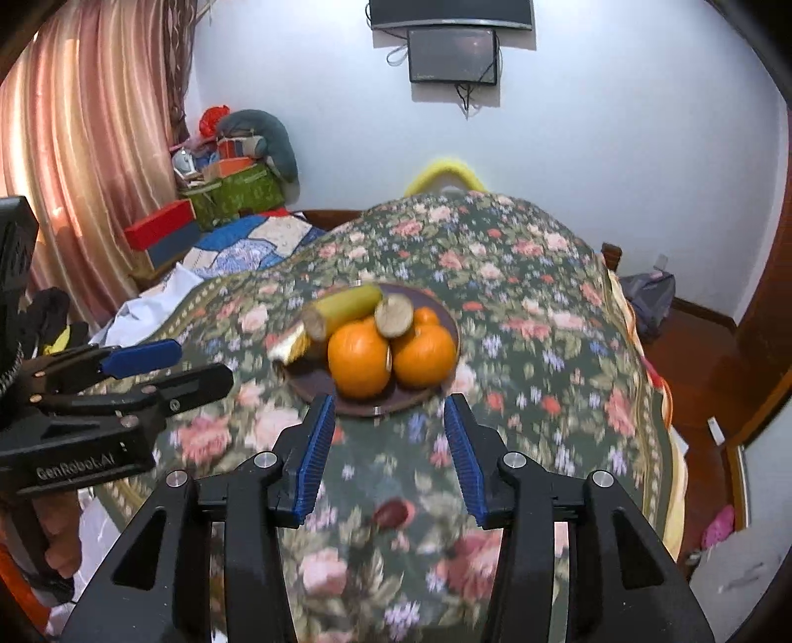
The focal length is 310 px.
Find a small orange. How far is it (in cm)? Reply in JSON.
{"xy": [359, 355], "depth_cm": 25.4}
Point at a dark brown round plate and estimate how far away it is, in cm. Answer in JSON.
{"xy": [309, 378], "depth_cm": 30.7}
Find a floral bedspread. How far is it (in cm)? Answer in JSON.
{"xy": [389, 559], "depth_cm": 16.7}
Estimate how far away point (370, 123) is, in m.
1.31
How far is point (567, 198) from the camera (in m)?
1.22
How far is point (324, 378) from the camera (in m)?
0.31
